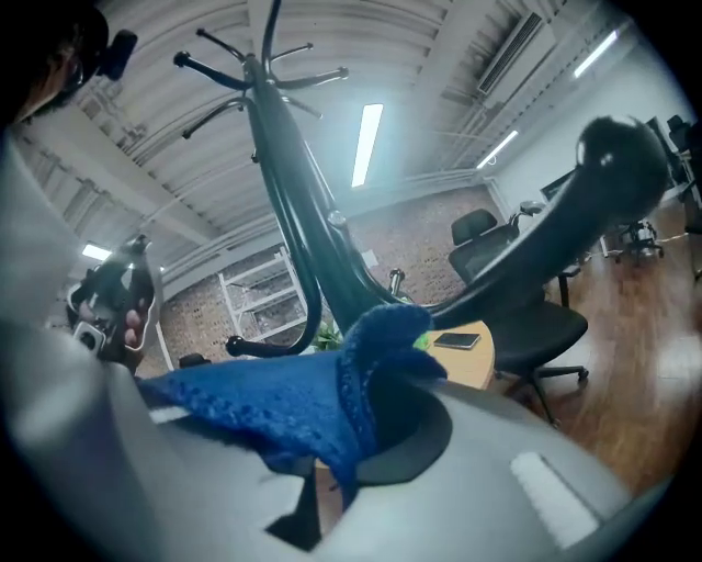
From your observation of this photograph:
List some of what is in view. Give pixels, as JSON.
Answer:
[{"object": "pole", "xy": [290, 210]}, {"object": "cloth", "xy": [297, 406]}]

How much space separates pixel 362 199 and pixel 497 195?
155.41 inches

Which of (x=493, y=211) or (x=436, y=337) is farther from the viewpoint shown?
(x=493, y=211)

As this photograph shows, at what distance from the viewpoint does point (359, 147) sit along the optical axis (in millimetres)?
1492

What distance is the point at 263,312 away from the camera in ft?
8.387

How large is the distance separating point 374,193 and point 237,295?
3.099m

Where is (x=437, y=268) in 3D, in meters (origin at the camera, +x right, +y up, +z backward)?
(1.685, 0.179, -3.184)

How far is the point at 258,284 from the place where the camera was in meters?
2.615

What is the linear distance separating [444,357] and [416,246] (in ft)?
9.843

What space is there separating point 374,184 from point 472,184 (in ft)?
11.101

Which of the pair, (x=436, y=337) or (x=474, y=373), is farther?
(x=436, y=337)

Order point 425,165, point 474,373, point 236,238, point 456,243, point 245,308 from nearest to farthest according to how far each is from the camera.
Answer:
point 474,373 → point 456,243 → point 245,308 → point 236,238 → point 425,165

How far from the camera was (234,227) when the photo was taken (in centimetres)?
261.9

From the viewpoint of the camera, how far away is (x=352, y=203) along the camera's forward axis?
303.1 cm

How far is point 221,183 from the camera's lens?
1666 millimetres

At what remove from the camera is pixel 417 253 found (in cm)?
316.4

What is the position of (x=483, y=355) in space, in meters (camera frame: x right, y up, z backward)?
(0.367, -0.223, -0.378)

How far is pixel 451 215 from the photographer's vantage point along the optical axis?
3495 mm
